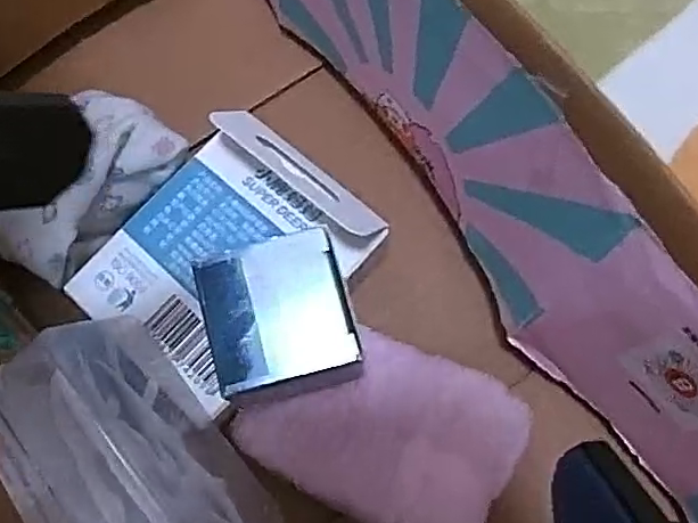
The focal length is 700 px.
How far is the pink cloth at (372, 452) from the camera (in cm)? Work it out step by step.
Real span ≈ 5.0 cm
Endpoints: (342, 512), (424, 353)
Span in pixels = √((424 − 342)² + (512 − 353)²) = 179 px
Distance = focal length × real span ÷ span in pixels = 700 × 5.0 ÷ 179 = 19.6 cm
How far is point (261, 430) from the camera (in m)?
0.199
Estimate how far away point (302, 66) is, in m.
0.266
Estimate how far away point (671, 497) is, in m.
0.188
